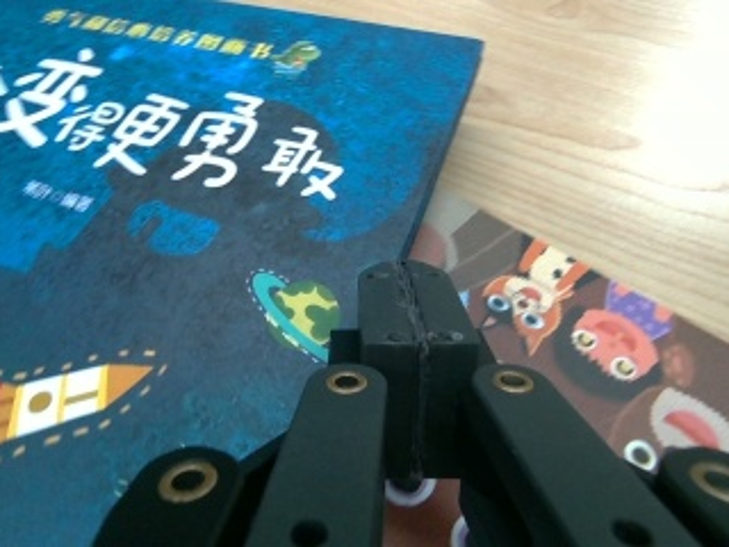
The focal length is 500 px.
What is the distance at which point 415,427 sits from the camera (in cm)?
7.6

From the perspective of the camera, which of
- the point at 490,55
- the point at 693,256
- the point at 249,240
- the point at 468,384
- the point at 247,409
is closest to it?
the point at 468,384

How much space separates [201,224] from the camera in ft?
0.404

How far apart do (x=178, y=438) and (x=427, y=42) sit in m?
0.129

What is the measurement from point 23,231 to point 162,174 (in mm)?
38

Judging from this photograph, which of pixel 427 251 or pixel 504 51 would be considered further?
pixel 504 51

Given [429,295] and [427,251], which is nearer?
[429,295]

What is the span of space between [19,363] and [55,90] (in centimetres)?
9.3

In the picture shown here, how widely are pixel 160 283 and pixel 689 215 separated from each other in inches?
5.89

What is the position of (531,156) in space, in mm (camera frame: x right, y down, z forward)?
(55, -39, 164)

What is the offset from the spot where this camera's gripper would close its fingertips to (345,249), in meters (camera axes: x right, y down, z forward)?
(-0.012, -0.012, 0.004)

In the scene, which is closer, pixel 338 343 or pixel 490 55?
pixel 338 343

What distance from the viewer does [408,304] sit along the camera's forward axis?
8.3 centimetres

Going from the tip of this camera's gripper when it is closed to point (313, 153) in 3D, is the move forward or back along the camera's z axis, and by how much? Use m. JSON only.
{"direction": "forward", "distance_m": 0.019}

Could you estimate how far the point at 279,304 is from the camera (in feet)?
0.363

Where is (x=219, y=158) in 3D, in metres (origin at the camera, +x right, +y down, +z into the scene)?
(-0.039, -0.031, 0.134)

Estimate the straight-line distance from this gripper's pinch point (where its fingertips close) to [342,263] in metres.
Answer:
0.015

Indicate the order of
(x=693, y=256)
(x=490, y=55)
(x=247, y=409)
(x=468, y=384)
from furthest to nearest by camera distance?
1. (x=490, y=55)
2. (x=693, y=256)
3. (x=247, y=409)
4. (x=468, y=384)

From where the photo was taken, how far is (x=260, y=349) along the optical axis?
0.105m

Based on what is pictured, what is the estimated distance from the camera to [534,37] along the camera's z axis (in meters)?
0.192

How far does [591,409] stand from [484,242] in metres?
0.045

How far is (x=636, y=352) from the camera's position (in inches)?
4.25

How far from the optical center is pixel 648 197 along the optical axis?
0.500 feet

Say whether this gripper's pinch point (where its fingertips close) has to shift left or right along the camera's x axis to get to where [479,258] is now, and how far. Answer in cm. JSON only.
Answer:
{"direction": "right", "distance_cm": 2.1}

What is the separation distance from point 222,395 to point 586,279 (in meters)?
0.087

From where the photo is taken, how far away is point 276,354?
105 millimetres

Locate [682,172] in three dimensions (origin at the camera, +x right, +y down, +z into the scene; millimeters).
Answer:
(100, -32, 156)
